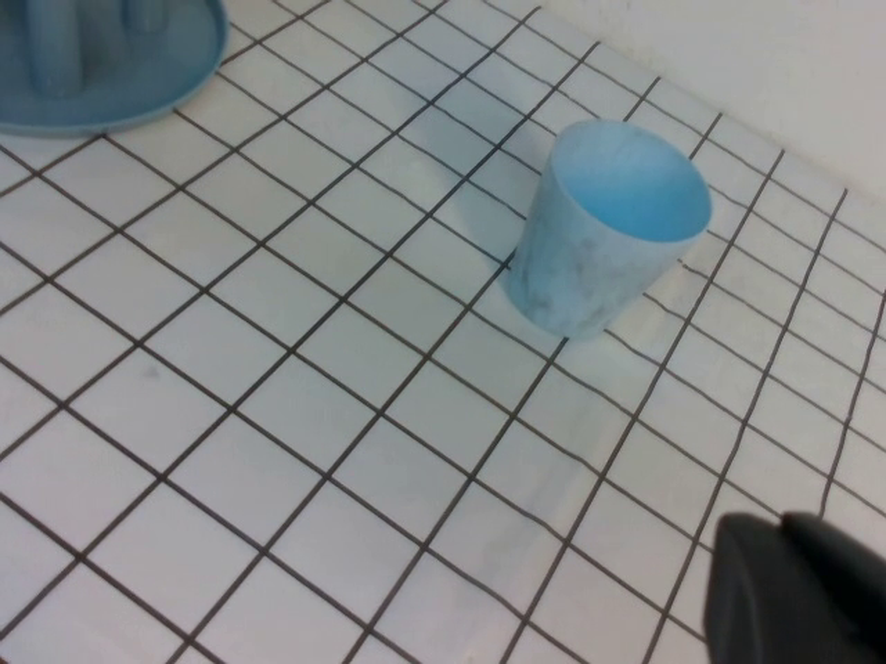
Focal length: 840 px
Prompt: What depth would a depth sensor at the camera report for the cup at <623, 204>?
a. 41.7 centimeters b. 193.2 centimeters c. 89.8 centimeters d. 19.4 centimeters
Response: a

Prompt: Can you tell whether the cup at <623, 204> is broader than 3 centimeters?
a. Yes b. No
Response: a

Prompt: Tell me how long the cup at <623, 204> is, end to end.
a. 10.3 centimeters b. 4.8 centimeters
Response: a

